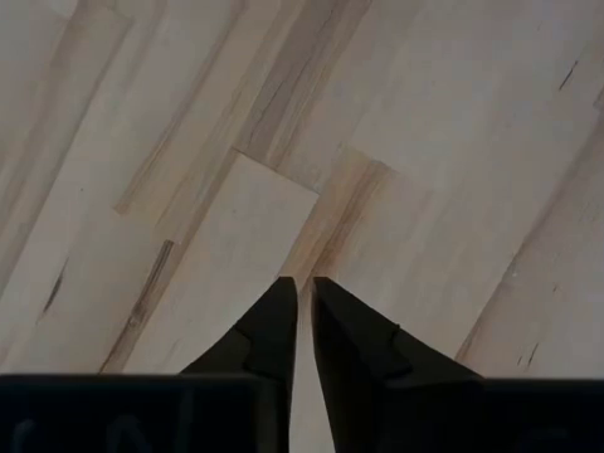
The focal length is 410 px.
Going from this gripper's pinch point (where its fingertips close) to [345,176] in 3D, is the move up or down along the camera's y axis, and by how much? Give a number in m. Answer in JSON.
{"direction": "up", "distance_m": 0.043}

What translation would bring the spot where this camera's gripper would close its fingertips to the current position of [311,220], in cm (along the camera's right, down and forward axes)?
(0.2, -2.3, 7.7)

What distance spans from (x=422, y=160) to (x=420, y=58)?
0.045 meters

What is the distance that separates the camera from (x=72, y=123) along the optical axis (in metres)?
0.180

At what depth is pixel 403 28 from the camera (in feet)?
0.600

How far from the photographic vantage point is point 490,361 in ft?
0.636

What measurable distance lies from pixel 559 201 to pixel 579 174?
15 mm

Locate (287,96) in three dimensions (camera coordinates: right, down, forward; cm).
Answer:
(-0.7, -5.8, 18.3)

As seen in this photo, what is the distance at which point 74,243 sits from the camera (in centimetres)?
18.3

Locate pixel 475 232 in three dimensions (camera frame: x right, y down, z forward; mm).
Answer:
(78, 3, 190)

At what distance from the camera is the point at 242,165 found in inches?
7.24

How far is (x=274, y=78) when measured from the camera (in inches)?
7.17

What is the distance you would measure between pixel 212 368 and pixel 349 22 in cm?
16.8

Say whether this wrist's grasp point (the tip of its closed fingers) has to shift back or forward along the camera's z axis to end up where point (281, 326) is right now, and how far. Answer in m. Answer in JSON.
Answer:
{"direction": "back", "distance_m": 0.034}

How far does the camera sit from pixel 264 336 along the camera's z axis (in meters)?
0.071

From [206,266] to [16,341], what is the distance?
0.100m

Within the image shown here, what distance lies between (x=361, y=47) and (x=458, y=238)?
0.315 ft

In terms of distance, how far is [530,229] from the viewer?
0.625 ft

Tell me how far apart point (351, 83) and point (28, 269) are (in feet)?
0.569

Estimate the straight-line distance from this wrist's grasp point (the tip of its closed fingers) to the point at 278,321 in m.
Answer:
0.033

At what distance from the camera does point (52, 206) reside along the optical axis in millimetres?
182

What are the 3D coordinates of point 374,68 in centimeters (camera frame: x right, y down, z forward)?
(3.2, -7.0, 18.3)
